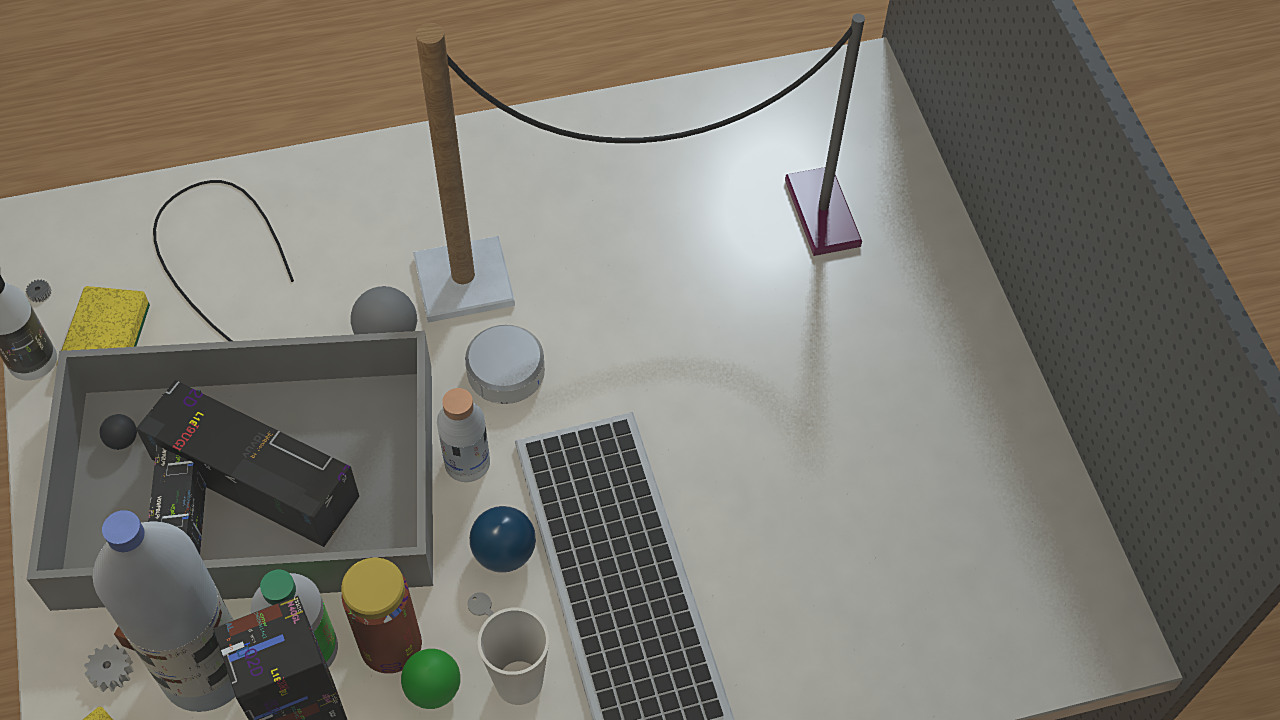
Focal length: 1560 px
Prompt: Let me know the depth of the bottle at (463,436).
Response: The depth is 156 cm.

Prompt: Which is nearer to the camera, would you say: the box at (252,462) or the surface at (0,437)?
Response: The box at (252,462) sits closer.

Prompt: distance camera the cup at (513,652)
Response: Depth: 151 cm.

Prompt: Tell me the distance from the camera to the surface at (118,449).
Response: I'd say 164 cm.

